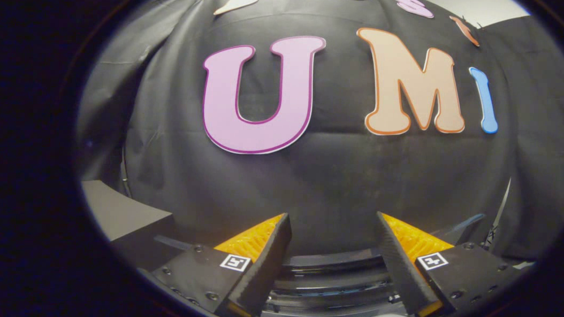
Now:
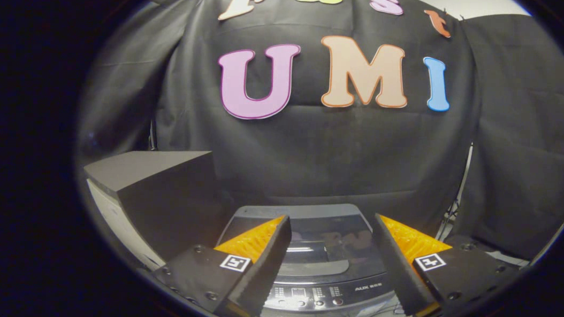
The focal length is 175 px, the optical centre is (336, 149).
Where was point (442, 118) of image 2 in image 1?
[492, 142]
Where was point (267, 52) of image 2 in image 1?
[274, 47]
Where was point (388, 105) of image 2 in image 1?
[447, 130]
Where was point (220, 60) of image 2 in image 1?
[206, 62]
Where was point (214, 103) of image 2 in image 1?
[193, 127]
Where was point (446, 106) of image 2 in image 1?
[496, 127]
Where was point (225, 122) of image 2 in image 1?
[206, 156]
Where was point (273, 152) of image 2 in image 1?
[285, 207]
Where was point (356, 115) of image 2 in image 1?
[410, 146]
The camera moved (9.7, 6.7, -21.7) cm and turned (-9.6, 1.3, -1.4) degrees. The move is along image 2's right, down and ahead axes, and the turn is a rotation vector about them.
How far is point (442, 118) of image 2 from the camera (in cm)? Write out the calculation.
In image 1: (492, 142)
Lens distortion: too large to triangulate
Depth by eye ≈ 66.4 cm
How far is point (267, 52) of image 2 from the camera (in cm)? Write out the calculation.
In image 1: (274, 47)
Lens distortion: too large to triangulate
Depth by eye ≈ 49.1 cm
